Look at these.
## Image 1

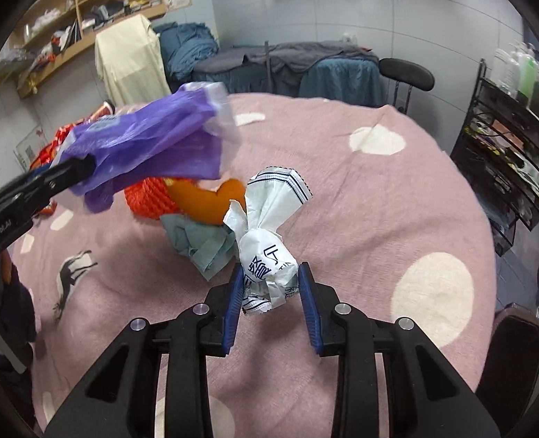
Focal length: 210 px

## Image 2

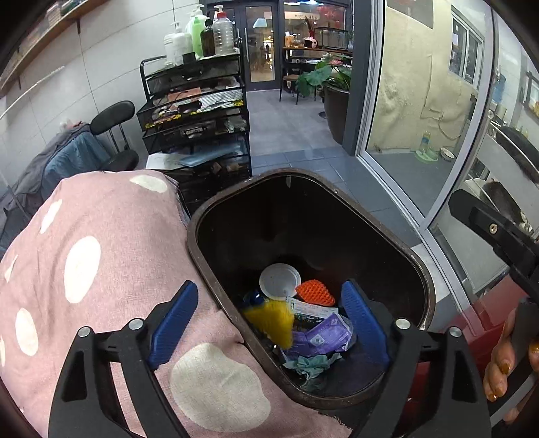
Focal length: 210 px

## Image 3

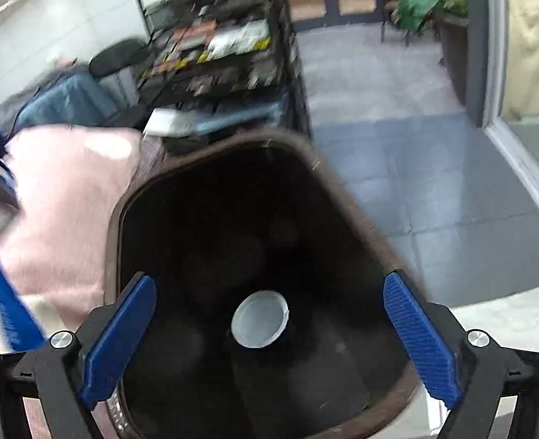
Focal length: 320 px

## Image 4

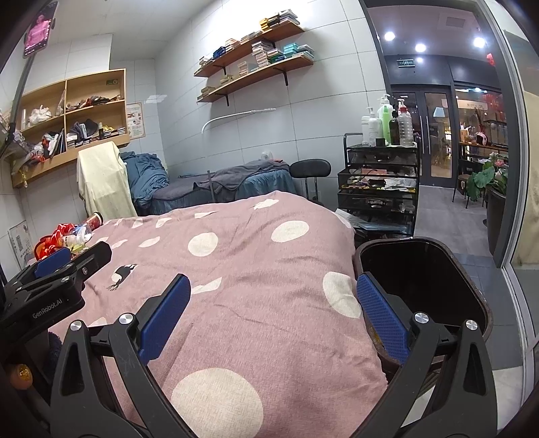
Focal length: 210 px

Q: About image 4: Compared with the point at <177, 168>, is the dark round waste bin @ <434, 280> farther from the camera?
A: No
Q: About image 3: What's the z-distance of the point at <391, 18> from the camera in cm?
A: 305.6
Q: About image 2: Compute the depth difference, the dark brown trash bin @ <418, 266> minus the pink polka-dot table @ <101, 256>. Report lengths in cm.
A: 5.0
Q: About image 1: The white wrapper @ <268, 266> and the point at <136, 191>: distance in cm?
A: 17.5
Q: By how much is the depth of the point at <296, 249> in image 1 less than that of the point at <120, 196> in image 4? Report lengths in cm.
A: 123.1
